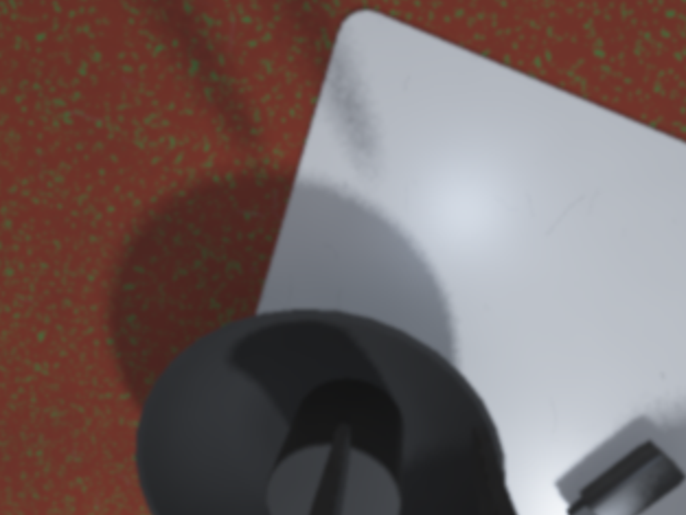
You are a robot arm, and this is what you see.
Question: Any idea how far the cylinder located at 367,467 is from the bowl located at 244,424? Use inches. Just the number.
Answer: 3.3

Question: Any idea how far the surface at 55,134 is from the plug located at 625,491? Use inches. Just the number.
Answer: 11.3

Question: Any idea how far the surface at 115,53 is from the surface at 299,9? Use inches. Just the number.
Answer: 2.8

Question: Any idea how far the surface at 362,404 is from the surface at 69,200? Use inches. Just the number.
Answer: 5.8

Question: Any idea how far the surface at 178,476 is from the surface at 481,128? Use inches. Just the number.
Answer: 7.7

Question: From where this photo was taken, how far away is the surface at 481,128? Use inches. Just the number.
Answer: 7.8

